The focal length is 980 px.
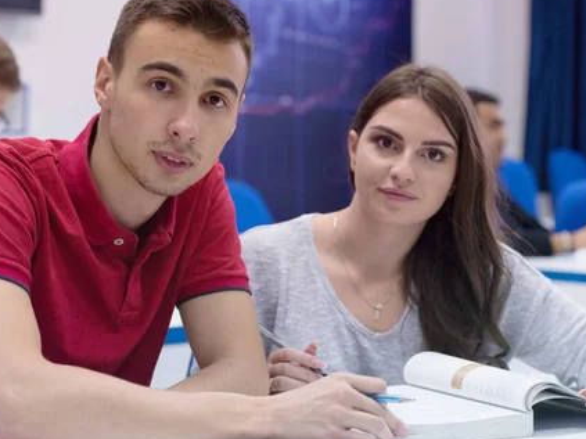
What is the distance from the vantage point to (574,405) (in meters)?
1.43

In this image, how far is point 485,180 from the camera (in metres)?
1.94

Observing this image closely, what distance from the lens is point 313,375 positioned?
159 centimetres

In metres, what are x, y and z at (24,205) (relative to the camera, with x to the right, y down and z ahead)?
(-0.36, -0.02, 1.33)

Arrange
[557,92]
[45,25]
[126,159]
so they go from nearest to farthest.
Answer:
[126,159], [45,25], [557,92]

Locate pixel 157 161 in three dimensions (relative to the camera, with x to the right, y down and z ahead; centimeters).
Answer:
(-19, -8, 139)

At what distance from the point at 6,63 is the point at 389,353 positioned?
1.65 m

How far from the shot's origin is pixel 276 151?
204 inches

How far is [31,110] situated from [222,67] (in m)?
2.41

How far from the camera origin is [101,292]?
1.43m

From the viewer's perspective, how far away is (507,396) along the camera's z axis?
4.55 ft

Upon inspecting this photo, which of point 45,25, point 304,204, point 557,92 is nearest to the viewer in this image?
point 45,25

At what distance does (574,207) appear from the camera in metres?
4.57

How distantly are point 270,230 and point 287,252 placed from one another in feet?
0.23

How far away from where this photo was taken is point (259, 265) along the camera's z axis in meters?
1.92

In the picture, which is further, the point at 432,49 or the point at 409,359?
the point at 432,49

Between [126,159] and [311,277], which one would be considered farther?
[311,277]

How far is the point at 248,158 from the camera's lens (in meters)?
5.01

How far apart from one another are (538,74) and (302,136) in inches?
84.8

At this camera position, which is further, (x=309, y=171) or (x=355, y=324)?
(x=309, y=171)

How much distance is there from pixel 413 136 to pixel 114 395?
36.9 inches

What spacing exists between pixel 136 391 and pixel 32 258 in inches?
12.5

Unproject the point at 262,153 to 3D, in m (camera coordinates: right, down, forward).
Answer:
(-0.16, -0.34, 5.10)
